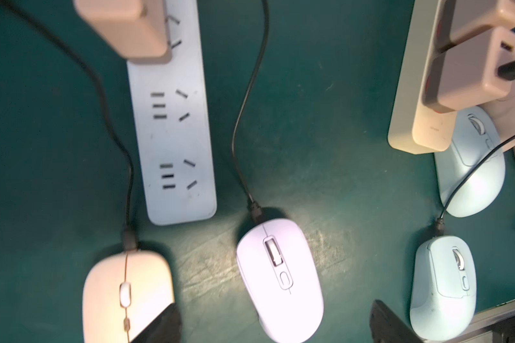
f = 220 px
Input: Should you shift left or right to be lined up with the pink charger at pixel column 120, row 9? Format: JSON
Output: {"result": "left"}
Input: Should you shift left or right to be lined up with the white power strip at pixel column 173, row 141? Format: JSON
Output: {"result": "left"}
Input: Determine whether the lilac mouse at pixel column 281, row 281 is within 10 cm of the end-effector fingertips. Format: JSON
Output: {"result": true}
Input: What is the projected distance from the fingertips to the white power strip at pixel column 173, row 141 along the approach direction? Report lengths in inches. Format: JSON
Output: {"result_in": 2.9}
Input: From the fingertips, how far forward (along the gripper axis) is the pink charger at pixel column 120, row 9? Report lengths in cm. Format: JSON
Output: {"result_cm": 4.9}
